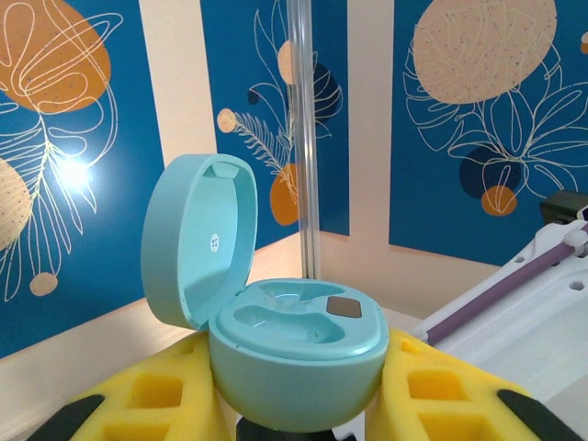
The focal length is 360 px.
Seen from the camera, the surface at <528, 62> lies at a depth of 61.7 cm.
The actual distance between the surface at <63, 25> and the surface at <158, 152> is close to 23.0 cm.
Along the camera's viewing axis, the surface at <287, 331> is 8.0 cm out.
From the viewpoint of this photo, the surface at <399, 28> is 74.4 cm away.
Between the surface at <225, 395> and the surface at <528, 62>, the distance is 75.2 cm.
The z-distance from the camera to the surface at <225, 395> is 7.1 cm.
